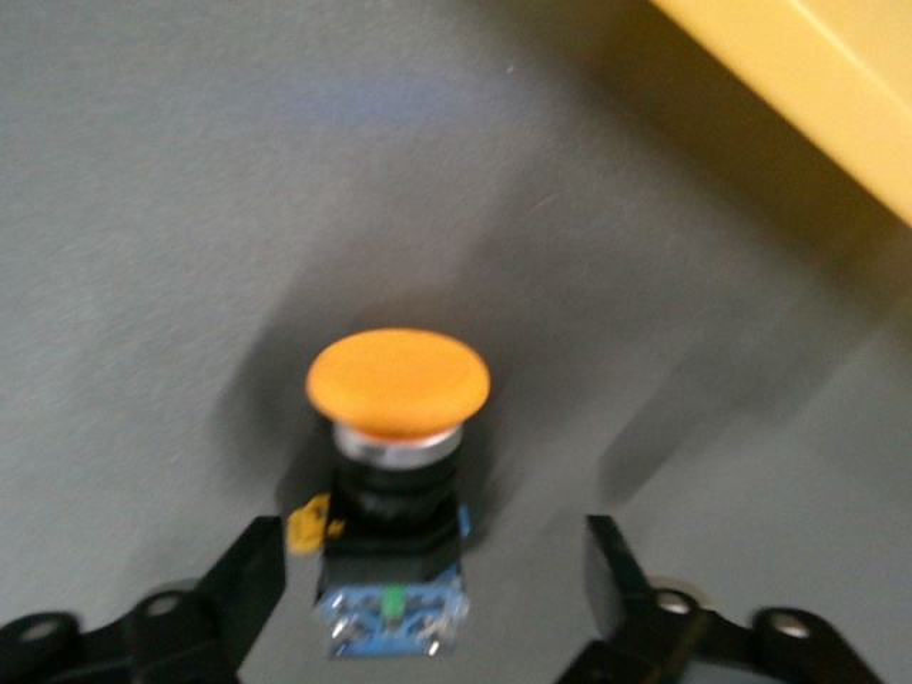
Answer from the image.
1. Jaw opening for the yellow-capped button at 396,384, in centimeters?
Close to 4.0 cm.
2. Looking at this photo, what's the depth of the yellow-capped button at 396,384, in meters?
0.117 m, roughly.
